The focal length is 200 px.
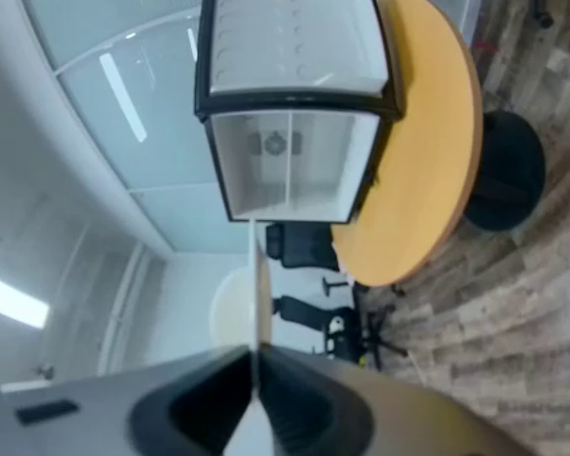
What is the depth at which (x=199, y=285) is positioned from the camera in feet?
7.032

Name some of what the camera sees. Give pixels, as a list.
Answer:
- plate (257, 288)

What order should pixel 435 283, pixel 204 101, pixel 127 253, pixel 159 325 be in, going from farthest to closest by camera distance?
1. pixel 127 253
2. pixel 159 325
3. pixel 435 283
4. pixel 204 101

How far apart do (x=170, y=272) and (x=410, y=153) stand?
2651mm

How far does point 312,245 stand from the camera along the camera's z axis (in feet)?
5.626

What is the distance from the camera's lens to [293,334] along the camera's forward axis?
1.849m

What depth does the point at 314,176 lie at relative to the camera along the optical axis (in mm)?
800

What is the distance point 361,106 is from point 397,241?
31.2 centimetres

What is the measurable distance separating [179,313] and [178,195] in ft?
4.483

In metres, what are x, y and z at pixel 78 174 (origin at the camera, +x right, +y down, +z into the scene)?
(-1.761, -0.537, 1.187)

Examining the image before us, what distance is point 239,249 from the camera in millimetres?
2217

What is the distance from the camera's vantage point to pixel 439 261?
108.7 cm

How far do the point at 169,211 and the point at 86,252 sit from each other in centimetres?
141.0

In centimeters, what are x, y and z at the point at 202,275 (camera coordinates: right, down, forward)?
(-99.9, 56.5, 222.6)

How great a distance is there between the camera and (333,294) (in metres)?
2.106

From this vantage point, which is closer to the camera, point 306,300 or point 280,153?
point 280,153

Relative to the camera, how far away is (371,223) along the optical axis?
59.6 cm

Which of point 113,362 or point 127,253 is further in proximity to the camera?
point 127,253
